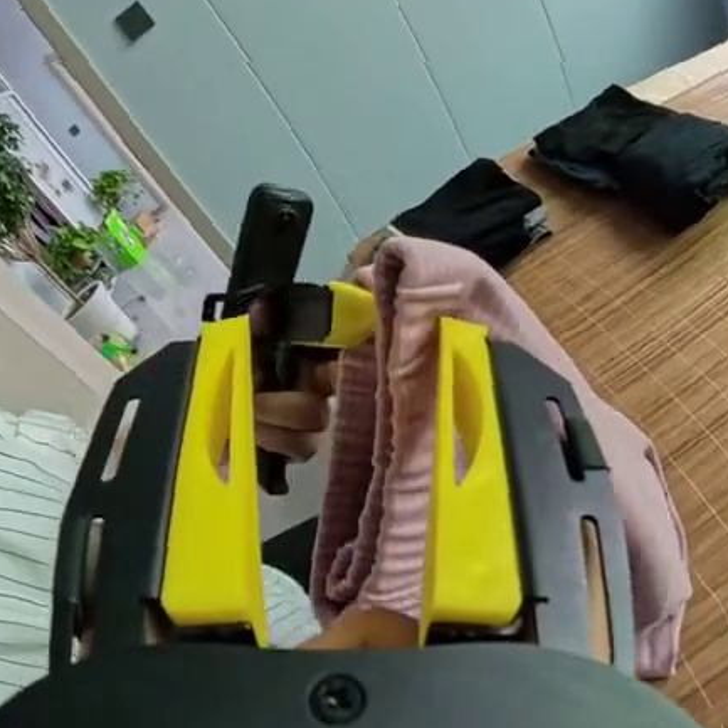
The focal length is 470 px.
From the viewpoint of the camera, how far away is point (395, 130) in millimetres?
1621

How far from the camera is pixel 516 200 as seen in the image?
3.023 ft

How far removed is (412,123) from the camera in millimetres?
1620

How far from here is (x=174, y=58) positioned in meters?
1.245

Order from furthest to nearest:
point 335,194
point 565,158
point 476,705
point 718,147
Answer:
1. point 335,194
2. point 565,158
3. point 718,147
4. point 476,705

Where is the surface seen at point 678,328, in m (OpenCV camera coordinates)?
(0.522, -0.052, 0.679)

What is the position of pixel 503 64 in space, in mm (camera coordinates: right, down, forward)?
(560, -1155, 1560)

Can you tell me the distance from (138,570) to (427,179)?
1.895m

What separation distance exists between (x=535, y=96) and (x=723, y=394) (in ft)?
5.196

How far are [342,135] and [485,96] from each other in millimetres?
599

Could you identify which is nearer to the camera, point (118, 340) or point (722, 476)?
point (722, 476)

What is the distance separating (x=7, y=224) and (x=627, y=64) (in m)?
3.206

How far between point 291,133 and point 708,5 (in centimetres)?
219.9

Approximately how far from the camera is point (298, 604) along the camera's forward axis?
22.12 inches

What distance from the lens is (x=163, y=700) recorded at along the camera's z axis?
45 mm

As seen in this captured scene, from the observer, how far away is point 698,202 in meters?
0.738

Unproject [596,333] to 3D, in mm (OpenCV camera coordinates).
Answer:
(401, -48, 755)

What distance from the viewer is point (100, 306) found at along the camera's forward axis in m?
2.491

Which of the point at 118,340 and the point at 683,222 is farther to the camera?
the point at 118,340

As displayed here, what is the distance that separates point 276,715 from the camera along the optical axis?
45mm

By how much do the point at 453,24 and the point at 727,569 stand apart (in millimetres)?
1782

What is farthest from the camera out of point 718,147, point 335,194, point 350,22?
point 335,194

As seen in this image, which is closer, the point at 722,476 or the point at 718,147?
the point at 722,476
